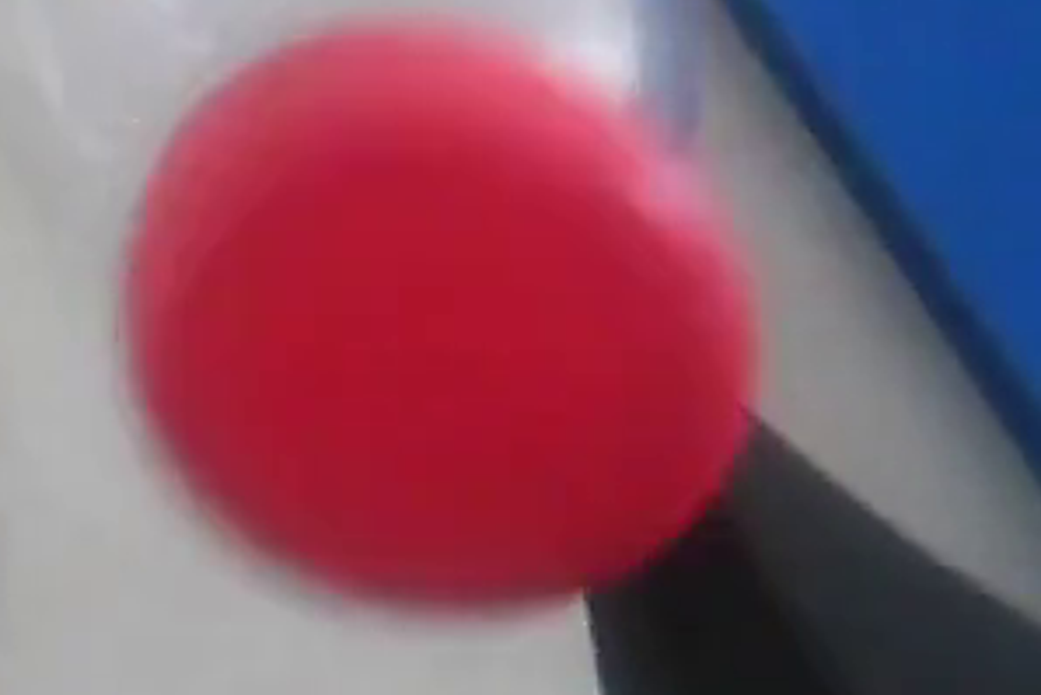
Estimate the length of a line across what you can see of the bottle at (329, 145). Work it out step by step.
Actual span ≈ 12.3 cm
Opposite edges: (89, 240), (684, 7)
Apparent span = √((684 − 89)² + (240 − 7)²) = 639 px
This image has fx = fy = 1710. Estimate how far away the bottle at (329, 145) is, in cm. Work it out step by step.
Depth = focal length × actual span / apparent span = 1710 × 12.3 / 639 = 32.9 cm
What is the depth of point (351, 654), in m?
0.303
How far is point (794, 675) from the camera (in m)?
0.086
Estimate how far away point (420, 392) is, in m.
0.093
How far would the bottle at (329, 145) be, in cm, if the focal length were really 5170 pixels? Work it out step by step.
Depth = focal length × actual span / apparent span = 5170 × 12.3 / 639 = 99.5 cm
